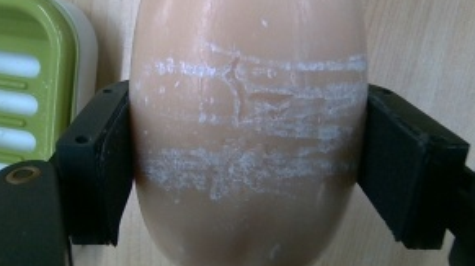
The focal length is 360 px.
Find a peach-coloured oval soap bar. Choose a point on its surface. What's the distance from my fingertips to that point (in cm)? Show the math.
Where the fingertips would meet: pixel (236, 124), depth ≈ 11.4 cm
Peach-coloured oval soap bar: pixel (247, 92), depth ≈ 6.9 cm
Ahead = object depth - fingertip depth = 6.9 - 11.4 = -4.5 cm
Right of the fingertips ≈ -0.2 cm
Down from the fingertips ≈ -0.9 cm
Distance = √(ahead² + right² + down²) = √((-4.5)² + (-0.2)² + (-0.9)²) = 4.6 cm
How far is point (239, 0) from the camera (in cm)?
6.8
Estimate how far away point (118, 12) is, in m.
0.160
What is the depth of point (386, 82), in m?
0.155
